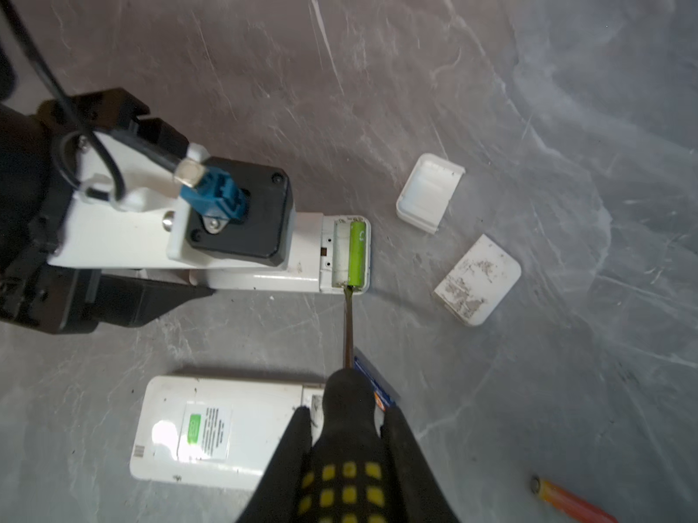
### Which sits in front relative to the camera, the orange battery near [573, 502] or the table near [618, 134]?
orange battery

### Tell me which of the spot at [29, 157] and the spot at [462, 308] is more distant from the lens.
spot at [462, 308]

### Which has the larger depth value, the spot at [558, 160] or the spot at [285, 466]?
spot at [558, 160]

### distance from the table near [618, 134] to the green battery near [357, 253] in centimetres? Number only.
23.4

### What depth does the camera see the spot at [557, 357] at in centimetres? Number only.
19.7

### In this picture, how far from the camera is the spot at [691, 300] in centimetres? Number only.
20.1

### Give the depth of the spot at [395, 264] relative to the camera. [centimetres] Number only.
22.0

### How far does the camera sit from the green battery near [357, 253] in centimetres? Number only.
20.8

